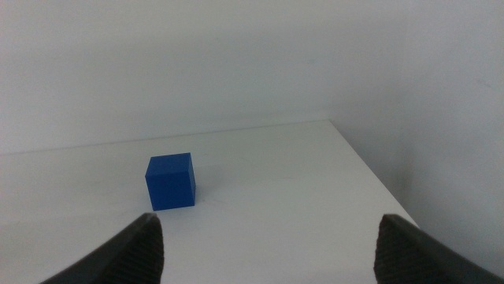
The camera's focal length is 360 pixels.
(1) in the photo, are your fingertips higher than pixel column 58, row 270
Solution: yes
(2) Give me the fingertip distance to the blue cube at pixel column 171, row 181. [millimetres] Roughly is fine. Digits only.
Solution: 330
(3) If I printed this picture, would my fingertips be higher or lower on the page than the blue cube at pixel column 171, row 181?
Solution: lower
